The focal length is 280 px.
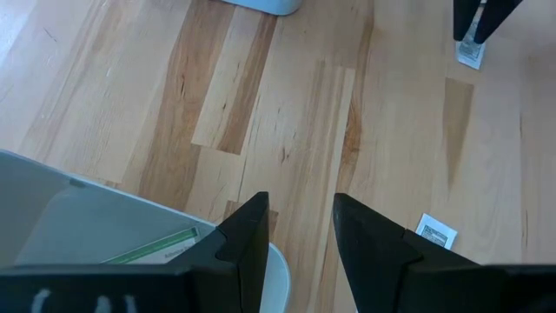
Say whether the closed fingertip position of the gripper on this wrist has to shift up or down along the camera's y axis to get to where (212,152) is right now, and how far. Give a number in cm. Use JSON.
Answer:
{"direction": "up", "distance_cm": 2.4}

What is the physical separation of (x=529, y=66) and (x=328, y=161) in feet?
0.83

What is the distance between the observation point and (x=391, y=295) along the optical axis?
65mm

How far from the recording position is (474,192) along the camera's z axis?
0.845ft

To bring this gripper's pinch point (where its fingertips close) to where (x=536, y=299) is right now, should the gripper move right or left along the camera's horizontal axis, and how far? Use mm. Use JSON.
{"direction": "right", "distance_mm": 24}

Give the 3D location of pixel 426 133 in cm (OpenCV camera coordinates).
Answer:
(14.1, -2.4, 26.8)

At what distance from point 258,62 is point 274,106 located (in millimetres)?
48

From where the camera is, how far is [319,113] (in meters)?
0.26

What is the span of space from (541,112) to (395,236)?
0.33 m

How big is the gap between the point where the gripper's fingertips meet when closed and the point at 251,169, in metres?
0.14

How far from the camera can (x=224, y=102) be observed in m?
0.26

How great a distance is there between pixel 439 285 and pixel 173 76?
0.860 ft

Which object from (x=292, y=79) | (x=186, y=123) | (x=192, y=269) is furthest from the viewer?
(x=292, y=79)

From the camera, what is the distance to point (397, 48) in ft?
0.95

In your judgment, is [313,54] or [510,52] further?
[510,52]

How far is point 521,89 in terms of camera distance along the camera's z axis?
0.957ft

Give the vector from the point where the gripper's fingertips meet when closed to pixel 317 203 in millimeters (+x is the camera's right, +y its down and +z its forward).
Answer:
(22, 19, 131)

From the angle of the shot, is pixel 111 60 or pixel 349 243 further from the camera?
pixel 111 60

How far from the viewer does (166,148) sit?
240mm

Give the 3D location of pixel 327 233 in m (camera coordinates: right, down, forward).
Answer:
(0.040, 0.063, 0.236)

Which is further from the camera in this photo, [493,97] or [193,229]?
[493,97]

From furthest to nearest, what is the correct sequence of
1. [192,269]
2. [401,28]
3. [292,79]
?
[401,28] → [292,79] → [192,269]

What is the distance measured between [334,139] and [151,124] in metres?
0.16

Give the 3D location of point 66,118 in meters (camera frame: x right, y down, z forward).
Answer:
(-0.182, -0.034, 0.238)

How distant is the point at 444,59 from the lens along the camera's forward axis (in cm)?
29.2

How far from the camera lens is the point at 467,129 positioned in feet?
0.90

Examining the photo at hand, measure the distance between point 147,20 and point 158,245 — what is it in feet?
0.69
